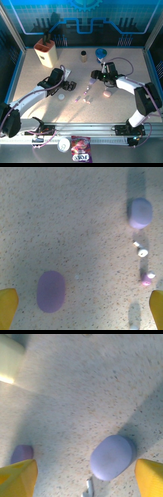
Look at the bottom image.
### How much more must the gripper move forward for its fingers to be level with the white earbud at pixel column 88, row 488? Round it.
Approximately 5 centimeters.

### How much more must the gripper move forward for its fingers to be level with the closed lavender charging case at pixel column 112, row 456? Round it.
Approximately 5 centimeters.

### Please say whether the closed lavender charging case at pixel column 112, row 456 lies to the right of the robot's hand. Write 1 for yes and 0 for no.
1

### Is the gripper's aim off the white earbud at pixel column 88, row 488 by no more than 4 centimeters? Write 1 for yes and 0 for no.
0

